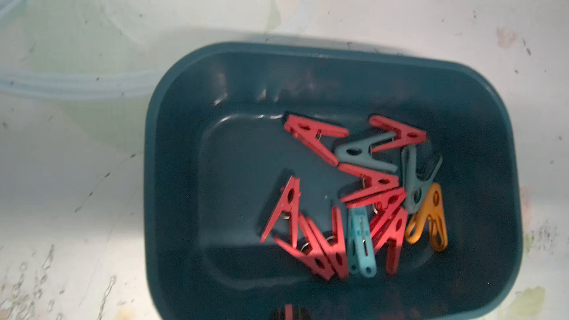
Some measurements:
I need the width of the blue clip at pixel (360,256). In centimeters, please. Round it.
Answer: Around 2 cm, I'd say.
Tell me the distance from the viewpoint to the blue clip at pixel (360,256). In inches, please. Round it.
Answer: Somewhere near 7 in.
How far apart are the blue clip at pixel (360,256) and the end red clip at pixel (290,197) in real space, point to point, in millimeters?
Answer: Around 72 mm.
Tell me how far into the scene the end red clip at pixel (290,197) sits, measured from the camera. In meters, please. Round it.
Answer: That's 0.19 m.
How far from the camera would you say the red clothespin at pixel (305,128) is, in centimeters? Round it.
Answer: Its depth is about 19 cm.
